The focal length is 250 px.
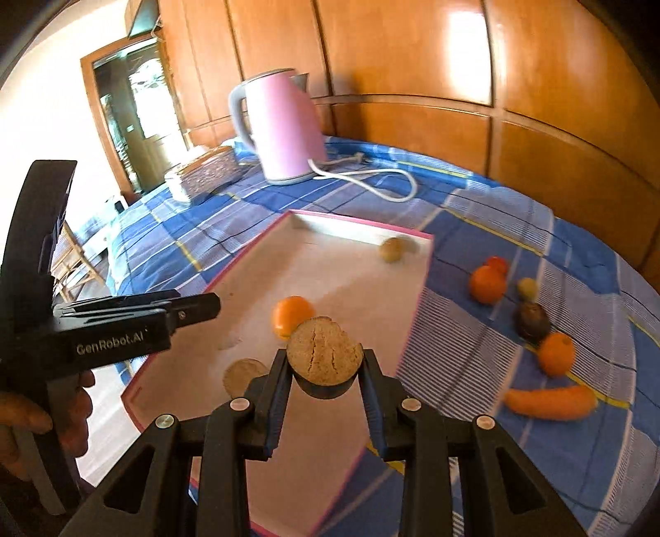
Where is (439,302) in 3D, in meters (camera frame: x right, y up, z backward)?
(0.111, -0.014, -0.228)

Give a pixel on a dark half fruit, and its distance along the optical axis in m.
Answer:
(243, 374), 0.168 m

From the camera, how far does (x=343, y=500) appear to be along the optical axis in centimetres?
12.2

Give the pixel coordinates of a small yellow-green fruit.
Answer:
[391, 249]

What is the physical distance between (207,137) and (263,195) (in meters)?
0.94

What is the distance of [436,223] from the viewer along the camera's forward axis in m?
0.32

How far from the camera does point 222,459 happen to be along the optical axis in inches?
2.05

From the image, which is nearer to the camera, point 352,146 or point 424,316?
point 424,316

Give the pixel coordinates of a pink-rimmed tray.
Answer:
[371,300]

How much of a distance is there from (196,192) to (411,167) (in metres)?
0.48

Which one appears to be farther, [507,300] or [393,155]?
[393,155]

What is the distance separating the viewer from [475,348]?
0.19m

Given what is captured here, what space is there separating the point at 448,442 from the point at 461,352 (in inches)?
5.86

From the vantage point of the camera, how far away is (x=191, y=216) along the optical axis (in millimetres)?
471

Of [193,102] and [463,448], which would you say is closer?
[463,448]

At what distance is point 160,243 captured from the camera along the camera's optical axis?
0.41 meters

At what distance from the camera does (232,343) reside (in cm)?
22.2

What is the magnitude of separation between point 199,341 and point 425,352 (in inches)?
8.22

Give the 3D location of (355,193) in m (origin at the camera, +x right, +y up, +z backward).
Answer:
(0.051, 0.157, -0.400)

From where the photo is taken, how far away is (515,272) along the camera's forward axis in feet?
0.79

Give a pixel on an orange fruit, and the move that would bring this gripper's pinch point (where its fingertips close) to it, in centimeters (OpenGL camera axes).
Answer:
(291, 315), offset (-2.8, 1.5, -7.1)

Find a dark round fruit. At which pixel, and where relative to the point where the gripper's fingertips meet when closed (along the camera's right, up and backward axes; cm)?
(533, 320), offset (19.2, 0.7, -4.5)
